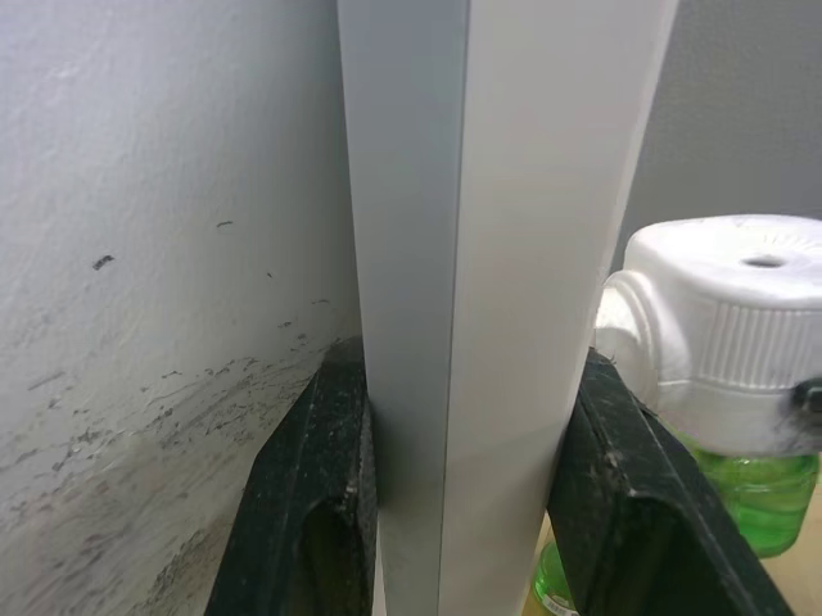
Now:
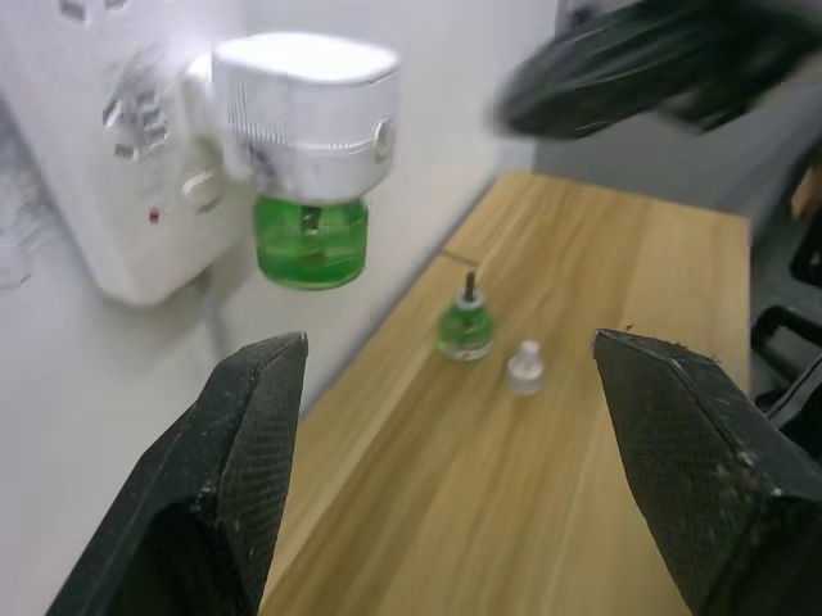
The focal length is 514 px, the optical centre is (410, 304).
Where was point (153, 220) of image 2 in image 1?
out of view
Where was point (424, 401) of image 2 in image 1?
out of view
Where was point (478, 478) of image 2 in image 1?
out of view
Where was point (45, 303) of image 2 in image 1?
out of view
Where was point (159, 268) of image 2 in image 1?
out of view
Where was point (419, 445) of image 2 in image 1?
out of view
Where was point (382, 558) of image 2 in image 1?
out of view
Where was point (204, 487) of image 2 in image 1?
on the gripper
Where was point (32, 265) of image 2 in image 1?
out of view
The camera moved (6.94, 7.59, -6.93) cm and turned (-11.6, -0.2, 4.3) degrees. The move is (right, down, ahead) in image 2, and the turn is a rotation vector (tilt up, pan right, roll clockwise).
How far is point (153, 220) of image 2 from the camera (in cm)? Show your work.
In image 1: out of view, so can't triangulate
Estimated depth ≈ 17.6 cm
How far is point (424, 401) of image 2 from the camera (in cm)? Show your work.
In image 1: out of view, so can't triangulate
Estimated depth ≈ 38.6 cm
